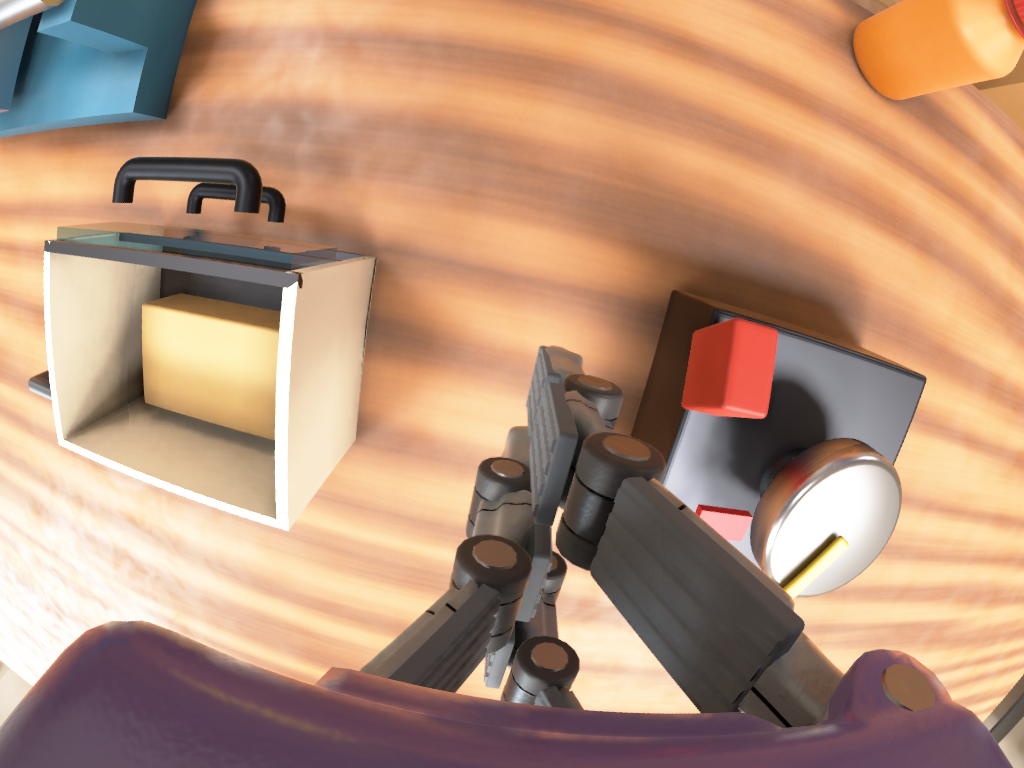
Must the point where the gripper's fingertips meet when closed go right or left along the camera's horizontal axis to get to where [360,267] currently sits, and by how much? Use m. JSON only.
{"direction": "left", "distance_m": 0.072}

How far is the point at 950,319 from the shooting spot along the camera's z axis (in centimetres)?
22.7

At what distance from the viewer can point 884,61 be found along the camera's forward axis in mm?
162

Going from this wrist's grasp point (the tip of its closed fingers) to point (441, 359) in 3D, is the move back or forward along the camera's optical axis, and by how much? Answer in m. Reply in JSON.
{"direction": "forward", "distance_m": 0.100}

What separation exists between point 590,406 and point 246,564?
11.92 inches

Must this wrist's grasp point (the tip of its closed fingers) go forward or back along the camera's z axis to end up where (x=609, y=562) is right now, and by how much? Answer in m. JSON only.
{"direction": "back", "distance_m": 0.070}

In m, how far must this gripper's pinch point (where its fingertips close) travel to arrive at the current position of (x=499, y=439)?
0.113

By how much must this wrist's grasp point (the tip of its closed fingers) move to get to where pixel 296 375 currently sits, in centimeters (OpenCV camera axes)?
(-8.0, -3.1, 1.6)

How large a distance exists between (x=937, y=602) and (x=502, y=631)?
484 mm

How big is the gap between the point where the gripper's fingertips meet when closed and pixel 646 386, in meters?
0.120

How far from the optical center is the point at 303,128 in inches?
8.22

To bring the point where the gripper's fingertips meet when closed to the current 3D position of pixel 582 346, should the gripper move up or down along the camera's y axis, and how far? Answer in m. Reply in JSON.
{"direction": "up", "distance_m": 0.047}

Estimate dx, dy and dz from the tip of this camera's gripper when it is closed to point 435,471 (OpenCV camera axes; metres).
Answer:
(-0.047, 0.020, 0.120)

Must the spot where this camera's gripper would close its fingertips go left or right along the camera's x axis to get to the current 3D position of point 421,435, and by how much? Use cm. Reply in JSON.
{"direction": "left", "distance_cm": 5.3}

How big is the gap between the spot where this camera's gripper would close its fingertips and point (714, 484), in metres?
0.099

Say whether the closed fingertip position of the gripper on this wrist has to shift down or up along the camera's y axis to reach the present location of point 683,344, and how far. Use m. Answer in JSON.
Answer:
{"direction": "up", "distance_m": 0.045}

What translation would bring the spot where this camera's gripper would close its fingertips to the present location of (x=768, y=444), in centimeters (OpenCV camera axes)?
(10.6, -0.2, 4.6)

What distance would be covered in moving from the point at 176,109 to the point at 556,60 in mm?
213

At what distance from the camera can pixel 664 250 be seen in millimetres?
225

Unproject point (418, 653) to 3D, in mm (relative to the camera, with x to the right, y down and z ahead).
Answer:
(-14, 40, 64)
